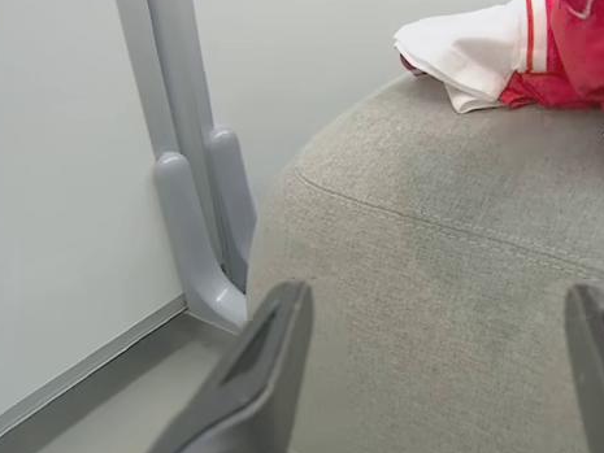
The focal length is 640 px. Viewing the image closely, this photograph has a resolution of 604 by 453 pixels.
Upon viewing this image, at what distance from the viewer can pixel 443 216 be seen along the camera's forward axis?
13.87 inches

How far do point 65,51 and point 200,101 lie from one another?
0.491 feet

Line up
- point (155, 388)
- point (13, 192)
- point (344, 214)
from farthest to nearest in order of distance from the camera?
point (155, 388)
point (13, 192)
point (344, 214)

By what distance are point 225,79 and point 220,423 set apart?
673 mm

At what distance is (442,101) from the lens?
431 mm

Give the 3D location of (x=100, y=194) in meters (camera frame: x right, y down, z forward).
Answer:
(-0.186, -0.028, 0.647)

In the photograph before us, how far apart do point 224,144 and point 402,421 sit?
1.441 feet

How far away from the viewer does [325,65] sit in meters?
0.84

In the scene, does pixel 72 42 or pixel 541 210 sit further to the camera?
pixel 72 42

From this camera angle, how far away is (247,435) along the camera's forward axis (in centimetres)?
8.7

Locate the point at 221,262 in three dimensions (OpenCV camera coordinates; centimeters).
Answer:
(-9.1, 4.4, 77.3)

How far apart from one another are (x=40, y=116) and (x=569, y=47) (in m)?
0.43

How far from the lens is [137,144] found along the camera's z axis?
0.67 metres

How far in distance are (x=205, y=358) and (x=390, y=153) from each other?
0.45 meters

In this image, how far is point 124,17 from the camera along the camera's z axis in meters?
0.62

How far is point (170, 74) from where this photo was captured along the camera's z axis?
0.68m

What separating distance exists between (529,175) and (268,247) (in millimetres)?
177

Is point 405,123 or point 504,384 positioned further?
point 405,123

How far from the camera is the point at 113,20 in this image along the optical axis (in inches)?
24.27

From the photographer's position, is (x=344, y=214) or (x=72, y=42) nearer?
(x=344, y=214)

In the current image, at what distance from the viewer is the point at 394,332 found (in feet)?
1.19

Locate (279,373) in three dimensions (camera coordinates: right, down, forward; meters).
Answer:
(-0.003, 0.022, 0.096)

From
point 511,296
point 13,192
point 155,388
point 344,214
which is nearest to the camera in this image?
point 511,296
